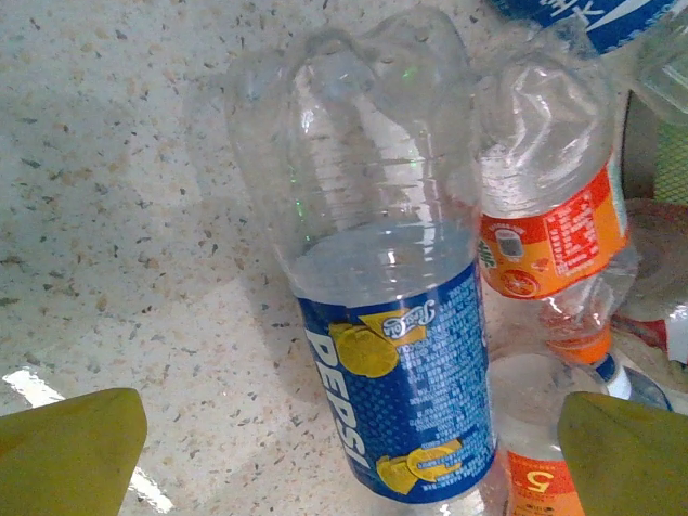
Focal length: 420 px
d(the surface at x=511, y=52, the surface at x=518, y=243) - 6 centimeters.
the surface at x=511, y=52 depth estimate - 13 centimeters.
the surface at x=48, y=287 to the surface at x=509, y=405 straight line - 18 centimeters.
